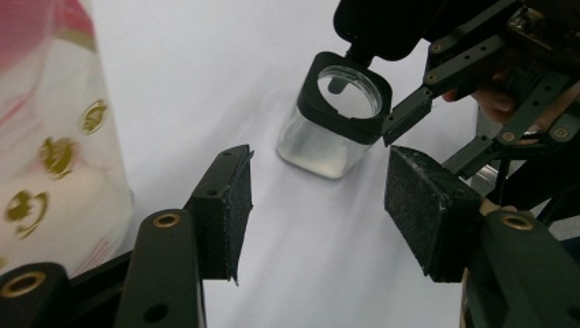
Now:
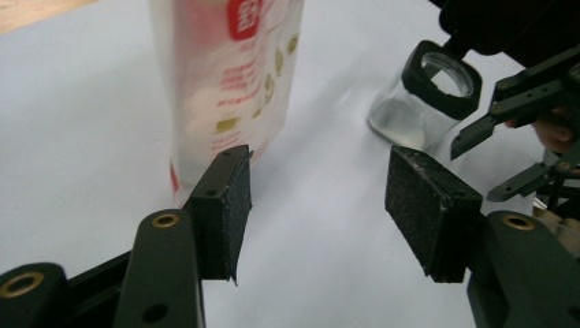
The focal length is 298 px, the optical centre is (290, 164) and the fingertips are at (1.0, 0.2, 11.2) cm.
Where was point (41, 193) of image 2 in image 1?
out of view
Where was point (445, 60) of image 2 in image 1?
[349, 72]
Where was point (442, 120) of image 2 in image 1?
[352, 146]
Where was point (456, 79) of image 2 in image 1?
[365, 92]
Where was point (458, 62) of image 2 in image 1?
[363, 72]
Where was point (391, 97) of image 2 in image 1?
[294, 125]
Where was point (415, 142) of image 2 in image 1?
[333, 169]
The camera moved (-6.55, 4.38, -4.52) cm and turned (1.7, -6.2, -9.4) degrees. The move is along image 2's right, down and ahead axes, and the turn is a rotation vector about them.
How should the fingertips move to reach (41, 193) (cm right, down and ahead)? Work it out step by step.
In image 1: out of view, so can't triangulate
Depth by eye ≈ 20.6 cm
Right of the camera ≈ -17.4 cm
Down from the camera ≈ 2.1 cm
Offset = (right, down, depth) - fingertips = (-17.4, 2.1, 20.6) - (1.0, 0.2, 11.2) = (-18.4, 1.9, 9.4) cm
Between the fingers? no
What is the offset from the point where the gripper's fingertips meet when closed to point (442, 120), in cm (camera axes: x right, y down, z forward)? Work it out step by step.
In image 1: (352, 146)
Lens distortion: small
With the camera's turn undone = (352, 146) rotated by (-1.7, 6.2, 9.4) degrees = (388, 168)
Shift in x = 388 - 442 = -54 px
Pixels from centre = 388 - 290 = 98 px
Depth = (focal length × move right - pixels from centre × move ahead) / shift = (298 × (-6.55) - 98 × (-4.52)) / (-54) = (-1951.9 - (-442.96)) / (-54) = -1508.94 / (-54) = 27.9 cm
Right of the camera = (x - centre x) × depth / focal length = (442 - 290) × 27.9 / 298 = 14.2 cm
Down from the camera = (y - centre y) × depth / focal length = (120 - 164) × 27.9 / 298 = -4.1 cm
Offset = (right, down, depth) - fingertips = (14.2, -4.1, 27.9) - (1.0, 0.2, 11.2) = (13.2, -4.3, 16.7) cm
Between the fingers? no
